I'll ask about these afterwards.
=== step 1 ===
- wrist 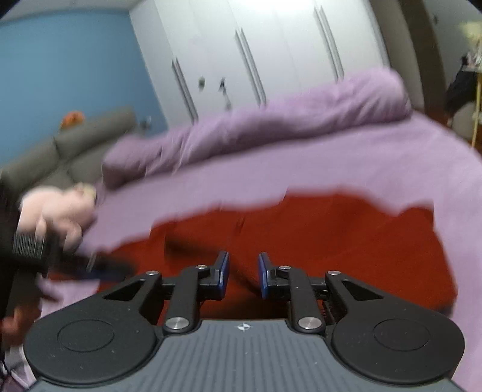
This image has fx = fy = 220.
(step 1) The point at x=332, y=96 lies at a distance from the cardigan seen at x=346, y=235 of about 67.5cm.
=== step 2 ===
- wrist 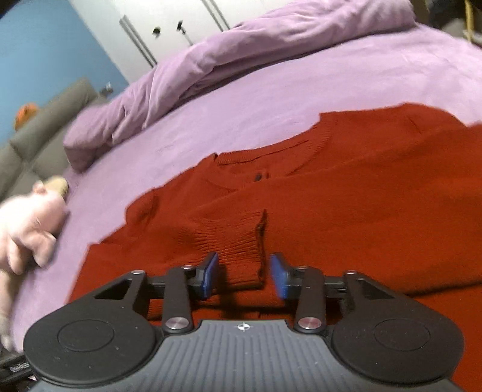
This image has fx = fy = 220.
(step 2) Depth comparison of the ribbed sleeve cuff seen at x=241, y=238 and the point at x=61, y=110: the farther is the point at x=61, y=110.
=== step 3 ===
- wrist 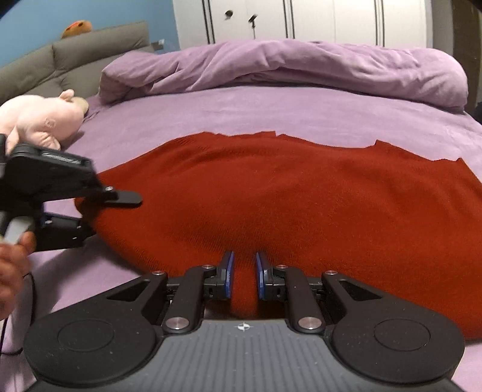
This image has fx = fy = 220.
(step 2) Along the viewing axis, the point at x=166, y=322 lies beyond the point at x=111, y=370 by 2.2cm.
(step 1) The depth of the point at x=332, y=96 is 73.7cm.
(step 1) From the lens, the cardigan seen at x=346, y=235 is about 27.9cm away.
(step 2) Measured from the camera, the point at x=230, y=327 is 5.5cm away.
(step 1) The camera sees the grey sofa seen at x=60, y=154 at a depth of 113.8cm.
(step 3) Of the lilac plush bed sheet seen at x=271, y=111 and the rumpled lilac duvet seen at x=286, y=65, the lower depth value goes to the lilac plush bed sheet.
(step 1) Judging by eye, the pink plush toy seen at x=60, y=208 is 59.5cm from the camera.
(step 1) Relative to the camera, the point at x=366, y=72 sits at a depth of 67.6cm.
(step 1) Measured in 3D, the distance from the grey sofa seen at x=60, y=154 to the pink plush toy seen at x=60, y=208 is 90.1cm.
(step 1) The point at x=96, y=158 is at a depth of 137.5cm.
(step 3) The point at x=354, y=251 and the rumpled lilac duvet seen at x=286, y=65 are 66.7cm apart.
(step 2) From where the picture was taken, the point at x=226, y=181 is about 25.3cm away.
